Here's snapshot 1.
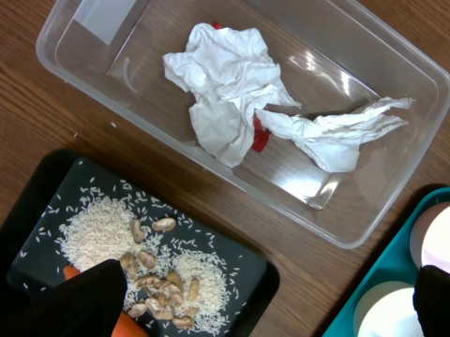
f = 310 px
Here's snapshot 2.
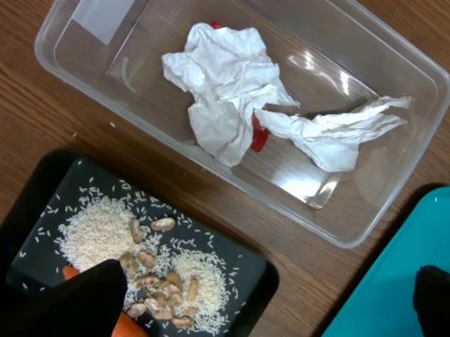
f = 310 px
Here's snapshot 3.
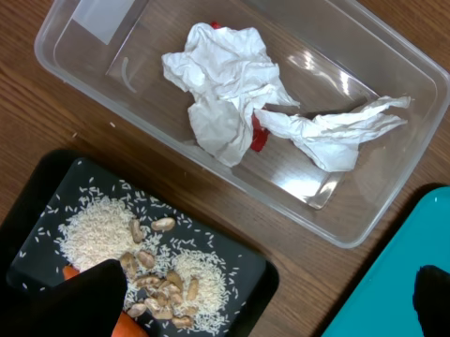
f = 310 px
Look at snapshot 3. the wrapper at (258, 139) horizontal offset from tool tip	left 0.6 inches
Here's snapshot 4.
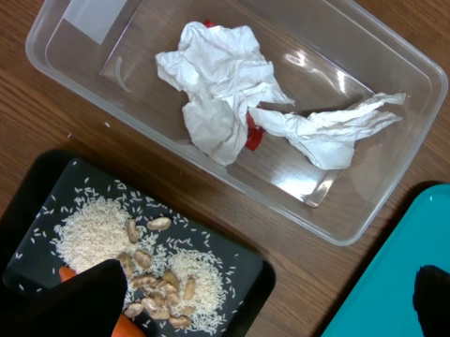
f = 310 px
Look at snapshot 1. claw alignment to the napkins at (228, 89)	left 1.7 inches and up 0.3 inches
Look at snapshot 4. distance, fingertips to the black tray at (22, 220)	13.8 inches
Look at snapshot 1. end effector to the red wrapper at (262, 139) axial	9.1 inches
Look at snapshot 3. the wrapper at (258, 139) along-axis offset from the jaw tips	9.0 inches
